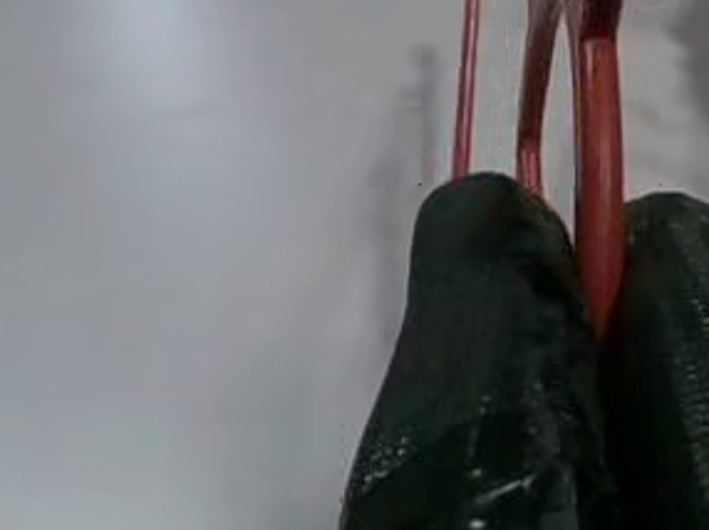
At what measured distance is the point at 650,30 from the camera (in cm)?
31.8

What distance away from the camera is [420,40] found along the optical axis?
1.123ft

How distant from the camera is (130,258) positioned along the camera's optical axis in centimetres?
27.5

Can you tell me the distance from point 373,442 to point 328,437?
0.145 meters

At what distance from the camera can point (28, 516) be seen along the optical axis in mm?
214

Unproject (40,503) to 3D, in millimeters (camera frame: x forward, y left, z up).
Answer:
(216, 61, -46)

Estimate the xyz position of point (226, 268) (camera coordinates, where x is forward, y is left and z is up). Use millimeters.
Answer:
(263, 32, -1)

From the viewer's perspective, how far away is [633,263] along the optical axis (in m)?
0.079

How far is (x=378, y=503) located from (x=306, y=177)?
0.228 metres

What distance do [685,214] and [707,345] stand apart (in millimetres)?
18

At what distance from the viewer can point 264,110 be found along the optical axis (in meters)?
0.326

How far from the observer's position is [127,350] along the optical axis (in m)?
0.246

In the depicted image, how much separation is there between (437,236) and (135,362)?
0.559 ft

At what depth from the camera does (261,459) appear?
0.212 metres

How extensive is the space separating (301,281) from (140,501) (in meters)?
0.066

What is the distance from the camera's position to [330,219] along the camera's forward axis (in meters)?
0.271

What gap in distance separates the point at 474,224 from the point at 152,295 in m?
0.190

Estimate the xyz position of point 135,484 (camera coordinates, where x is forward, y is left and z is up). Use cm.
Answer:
(21.4, 4.3, -4.3)
